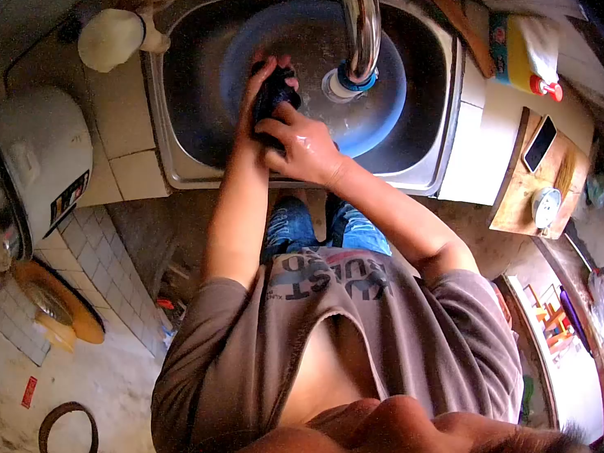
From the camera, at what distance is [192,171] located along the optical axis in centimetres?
42.2

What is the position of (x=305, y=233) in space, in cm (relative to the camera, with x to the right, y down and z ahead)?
(1.0, 2.0, 74.6)

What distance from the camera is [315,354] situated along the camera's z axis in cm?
23.3

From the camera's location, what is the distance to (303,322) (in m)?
0.255

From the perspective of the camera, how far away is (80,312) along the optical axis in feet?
2.118

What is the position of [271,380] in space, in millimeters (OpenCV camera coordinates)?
(-24, 137, 194)

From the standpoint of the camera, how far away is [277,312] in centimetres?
26.0

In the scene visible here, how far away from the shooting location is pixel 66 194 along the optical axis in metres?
0.284

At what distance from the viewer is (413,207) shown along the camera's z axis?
1.103ft

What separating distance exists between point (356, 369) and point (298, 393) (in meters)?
0.063

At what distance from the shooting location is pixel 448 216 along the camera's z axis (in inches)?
50.72

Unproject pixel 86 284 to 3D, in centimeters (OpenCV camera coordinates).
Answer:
(-69.7, 18.1, 58.3)

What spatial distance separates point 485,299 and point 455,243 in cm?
10.7

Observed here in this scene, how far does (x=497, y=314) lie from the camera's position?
19.8 cm

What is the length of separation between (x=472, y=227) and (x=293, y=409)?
1593mm

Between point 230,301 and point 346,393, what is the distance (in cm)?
15.8
